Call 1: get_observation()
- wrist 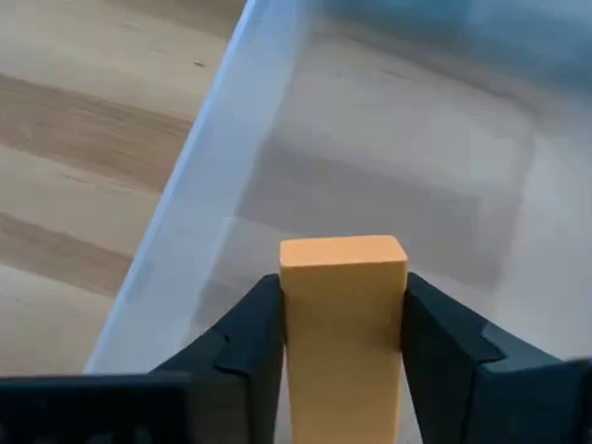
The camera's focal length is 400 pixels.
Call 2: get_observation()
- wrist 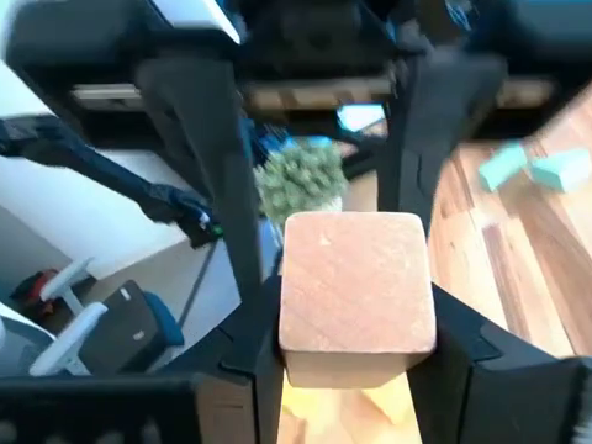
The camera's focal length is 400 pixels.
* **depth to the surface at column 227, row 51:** 12.8 cm
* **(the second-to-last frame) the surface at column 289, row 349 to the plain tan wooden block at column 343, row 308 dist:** 1.7 cm
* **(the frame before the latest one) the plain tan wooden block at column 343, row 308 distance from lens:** 9.4 cm
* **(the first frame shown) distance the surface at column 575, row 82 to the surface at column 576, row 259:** 7.3 cm
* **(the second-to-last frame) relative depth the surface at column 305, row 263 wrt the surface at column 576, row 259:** -7.4 cm
